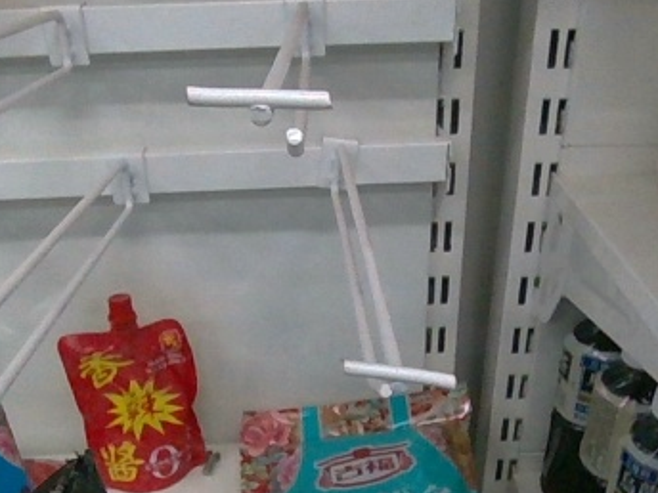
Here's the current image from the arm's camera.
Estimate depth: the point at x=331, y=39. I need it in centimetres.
51.6cm
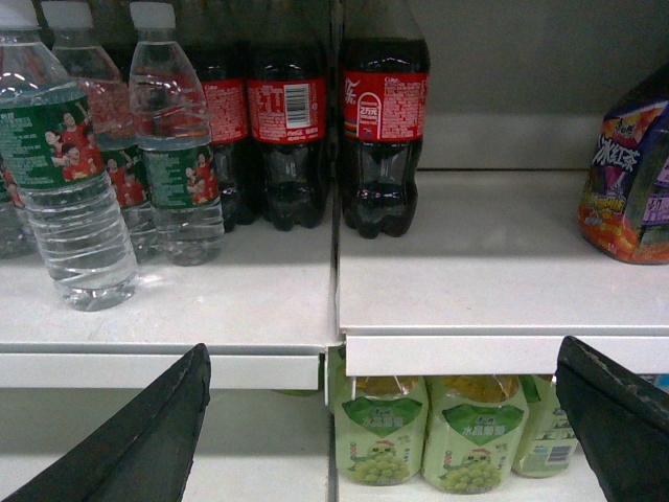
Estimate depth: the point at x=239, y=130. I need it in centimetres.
42.1cm
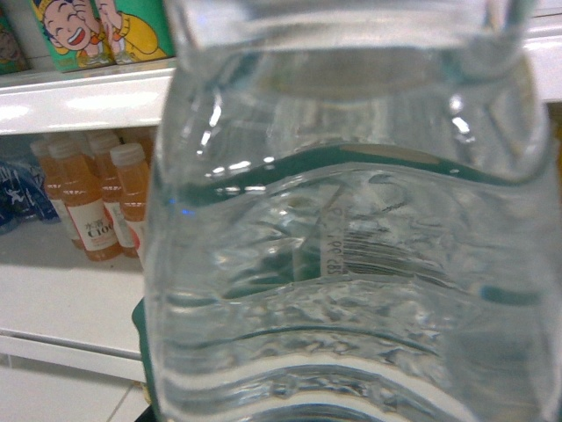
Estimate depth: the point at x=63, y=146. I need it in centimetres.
51.0cm
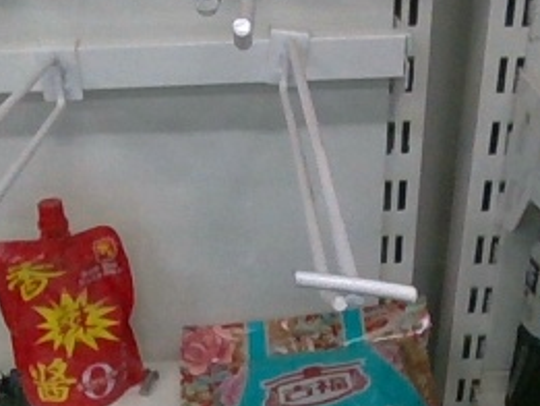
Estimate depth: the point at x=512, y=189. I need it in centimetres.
61.9cm
